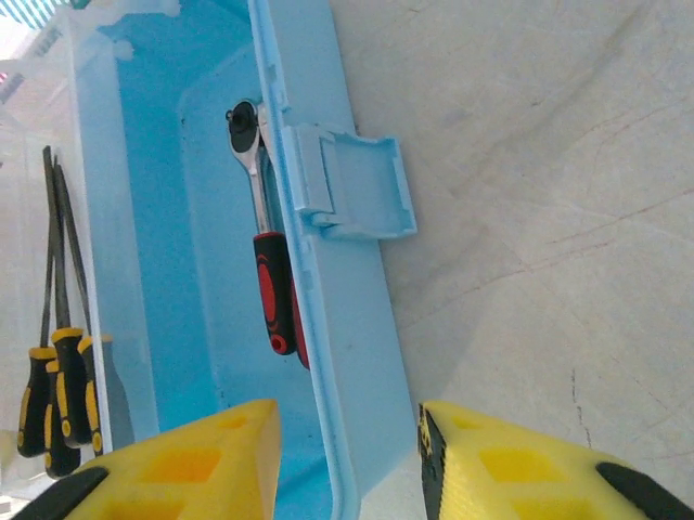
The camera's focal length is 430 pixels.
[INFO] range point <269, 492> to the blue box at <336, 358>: 6.7 cm
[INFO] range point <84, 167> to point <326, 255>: 12.0 cm
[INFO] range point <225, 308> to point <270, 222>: 7.1 cm
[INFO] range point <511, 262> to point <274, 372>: 14.6 cm
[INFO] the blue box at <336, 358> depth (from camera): 14.8 cm
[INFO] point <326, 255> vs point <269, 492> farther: point <326, 255>
